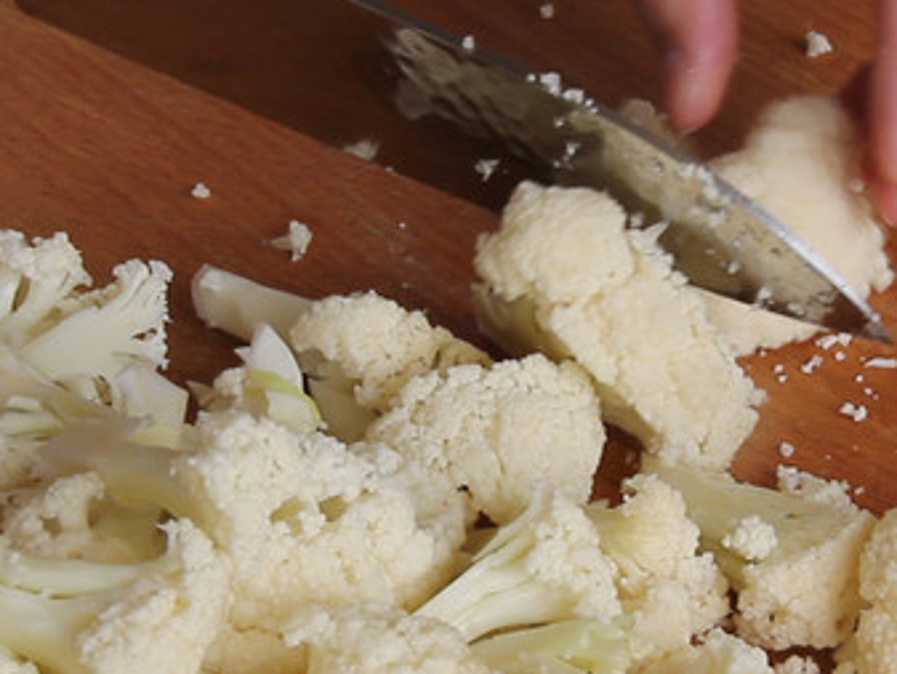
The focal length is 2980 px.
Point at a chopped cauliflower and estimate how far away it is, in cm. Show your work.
Position in the image: (616, 321)
Edges: (504, 211), (738, 443)
Size in the image = sqrt((738 - 504)^2 + (443 - 211)^2) = 330 px
Real size: about 6.2 cm
Depth = focal length * real size / size in the image = 2980 * 6.2 / 330 = 56.0 cm
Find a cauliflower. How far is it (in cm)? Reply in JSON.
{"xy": [41, 651], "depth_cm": 46.9}
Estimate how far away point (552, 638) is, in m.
0.508
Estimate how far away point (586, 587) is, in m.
0.517
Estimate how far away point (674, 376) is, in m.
0.565
